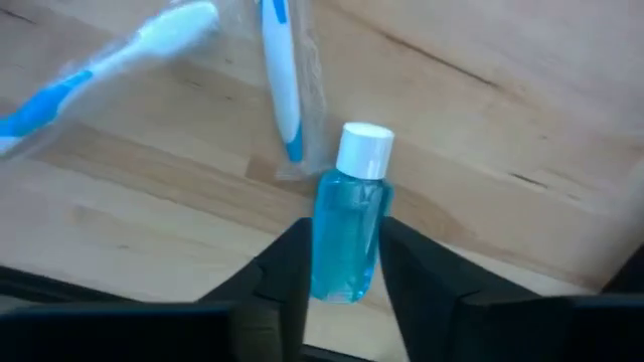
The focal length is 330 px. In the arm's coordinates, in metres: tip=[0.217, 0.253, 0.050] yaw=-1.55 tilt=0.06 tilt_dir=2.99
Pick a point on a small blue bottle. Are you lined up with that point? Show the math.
Small blue bottle: pixel (354, 197)
Where the gripper would land: (346, 190)
Error right in the picture ≈ 0.004 m
Error up in the picture ≈ -0.003 m
Picture right, in the arm's axes = (cos(yaw), sin(yaw)) = (cos(-1.55), sin(-1.55)) = (0.021, -1.000)
Picture up, in the arm's axes = (-sin(yaw), cos(yaw)) = (1.000, 0.021)
Move = error right * picture right + error up * picture up = 0.004 * (0.021, -1.000) + (-0.003) * (1.000, 0.021) = (-0.003, -0.004) m
Target = tip + move = (0.217, 0.253) + (-0.003, -0.004) = (0.214, 0.249) m
Distance to move = sqrt((-0.003)^2 + (-0.004)^2) = 0.005 m
Lined up (within 0.02 m)? 0.005 < 0.02, so yes
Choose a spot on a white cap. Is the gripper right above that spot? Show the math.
White cap: pixel (367, 139)
Where the gripper would land: (346, 190)
Error right in the picture ≈ 0.008 m
Error up in the picture ≈ 0.021 m
Picture right, in the arm's axes = (cos(yaw), sin(yaw)) = (cos(-1.55), sin(-1.55)) = (0.021, -1.000)
Picture up, in the arm's axes = (-sin(yaw), cos(yaw)) = (1.000, 0.021)
Move = error right * picture right + error up * picture up = 0.008 * (0.021, -1.000) + 0.021 * (1.000, 0.021) = (0.021, -0.008) m
Target = tip + move = (0.217, 0.253) + (0.021, -0.008) = (0.238, 0.245) m
Distance to move = sqrt(0.021^2 + (-0.008)^2) = 0.022 m
Lined up (within 0.02 m)? 0.022 >= 0.02, so no
